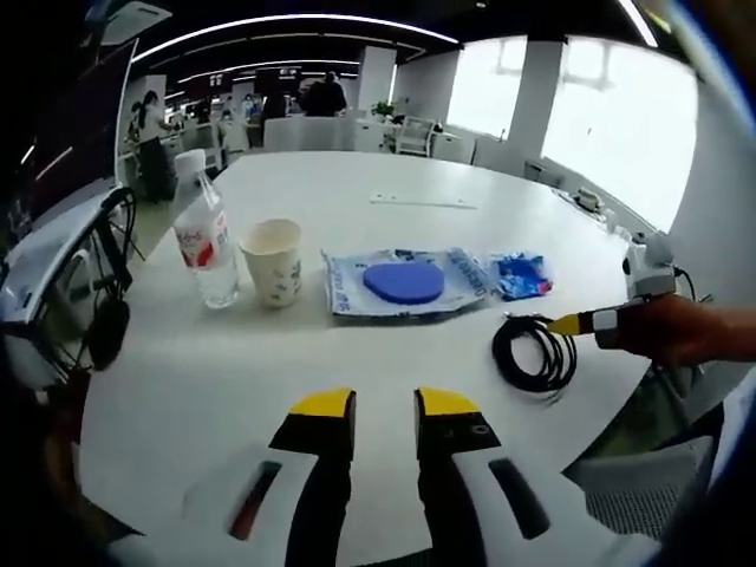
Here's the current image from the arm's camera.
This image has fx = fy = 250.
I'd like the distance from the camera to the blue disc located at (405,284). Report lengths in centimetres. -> 30.8 cm
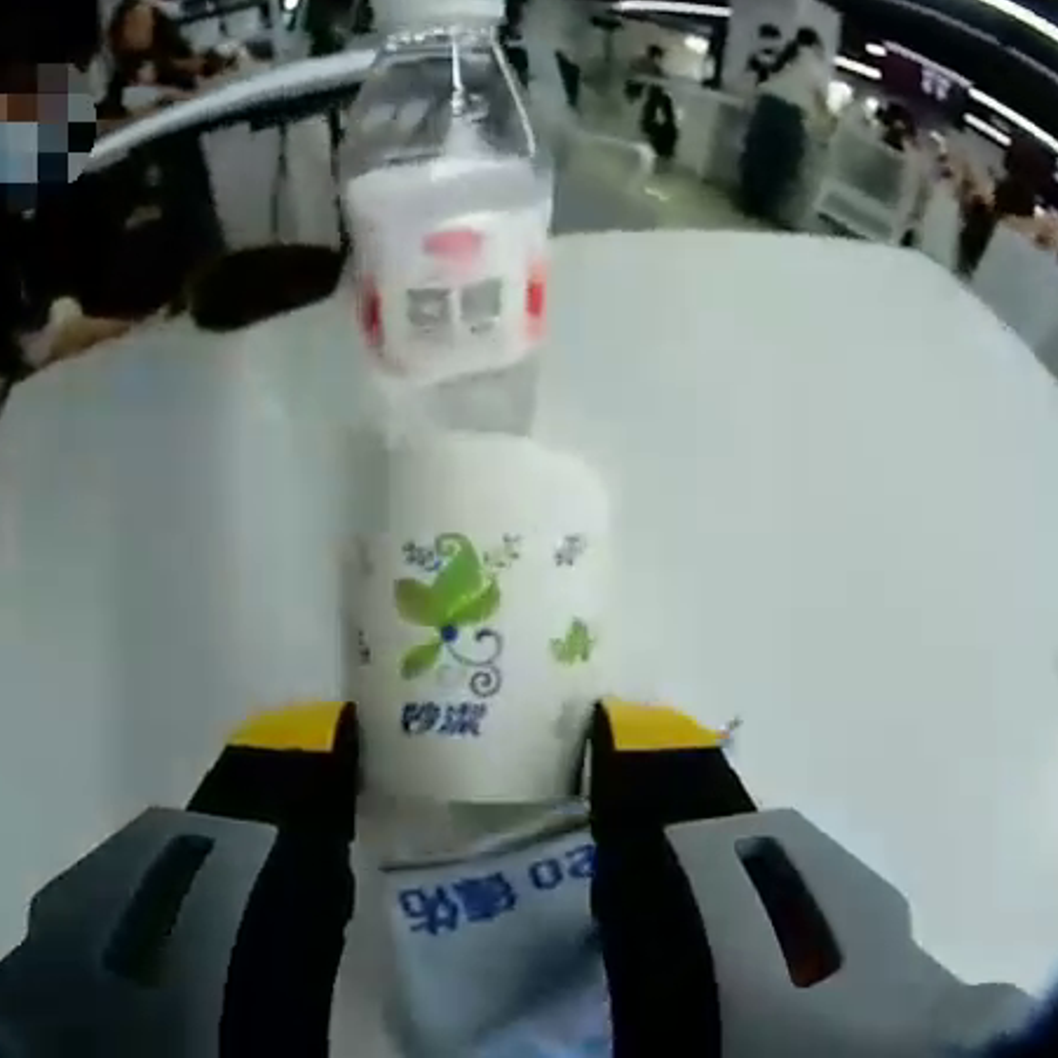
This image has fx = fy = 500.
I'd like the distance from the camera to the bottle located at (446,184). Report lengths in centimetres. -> 9.7 cm
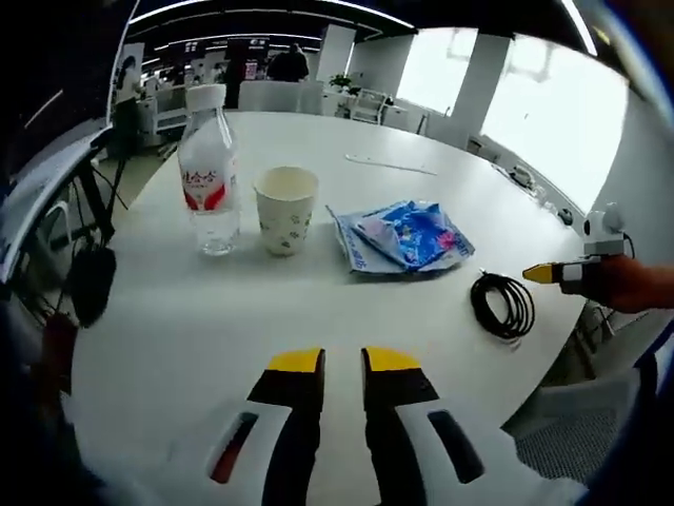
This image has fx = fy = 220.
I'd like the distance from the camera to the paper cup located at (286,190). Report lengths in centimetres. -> 23.4 cm
